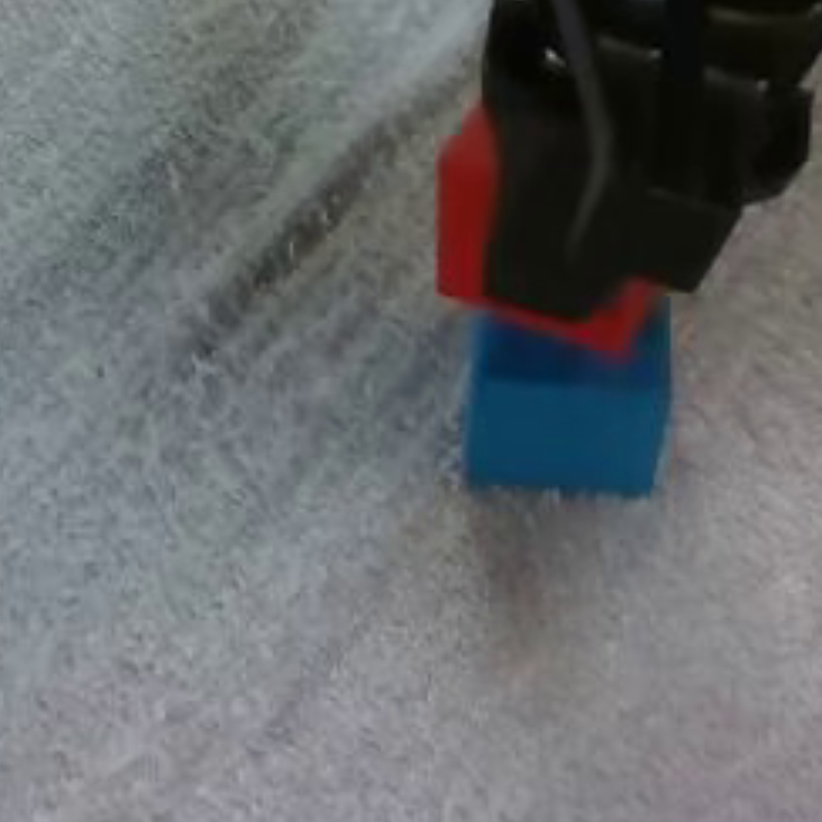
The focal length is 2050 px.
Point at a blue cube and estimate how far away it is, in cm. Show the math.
Position in the image: (557, 416)
Edge pixels: (466, 399), (668, 399)
Size in the image = 668 - 466 = 202 px
Actual size: about 4.0 cm
Distance = focal length * actual size / size in the image = 2050 * 4.0 / 202 = 40.6 cm
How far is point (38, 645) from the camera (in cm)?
42.4
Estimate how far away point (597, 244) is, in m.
0.352
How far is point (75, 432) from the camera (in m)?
0.456
